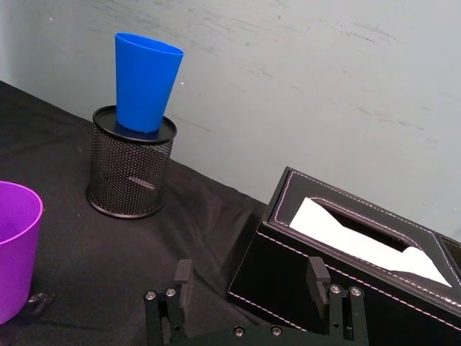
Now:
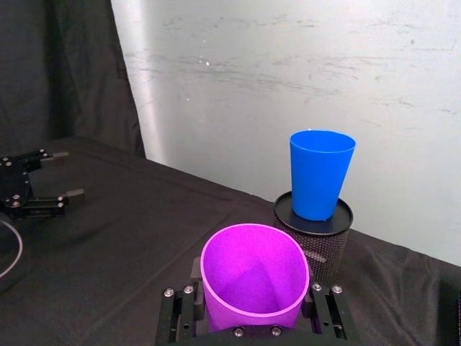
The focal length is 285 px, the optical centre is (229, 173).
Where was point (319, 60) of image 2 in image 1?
[199, 12]
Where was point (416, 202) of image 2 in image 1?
[262, 168]
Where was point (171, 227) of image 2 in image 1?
out of view
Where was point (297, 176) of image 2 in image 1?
[121, 77]
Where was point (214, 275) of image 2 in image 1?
out of view
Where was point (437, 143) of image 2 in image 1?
[284, 116]
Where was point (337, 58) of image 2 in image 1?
[216, 15]
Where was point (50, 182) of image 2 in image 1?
out of view
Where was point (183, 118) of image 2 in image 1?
[42, 41]
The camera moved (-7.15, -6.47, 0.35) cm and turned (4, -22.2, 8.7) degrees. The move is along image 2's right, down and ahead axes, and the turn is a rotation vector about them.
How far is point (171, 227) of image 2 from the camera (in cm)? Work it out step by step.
In image 1: out of view, so can't triangulate
Estimated depth ≈ 44.2 cm
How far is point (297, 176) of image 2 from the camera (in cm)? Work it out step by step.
In image 1: (121, 77)
Lens distortion: small
With the camera's turn undone = (121, 77) rotated by (-4, 22.2, -8.7) degrees = (226, 113)
Parallax in x = 226 - 297 = -71 px
Pixels from centre = 226 - 229 = -3 px
Depth = (focal length · move right - pixels from centre · move ahead) / parallax = (285 · (-7.15) - (-3) · 0.35) / (-71) = (-2037.75 - (-1.05)) / (-71) = -2036.7 / (-71) = 28.7 cm
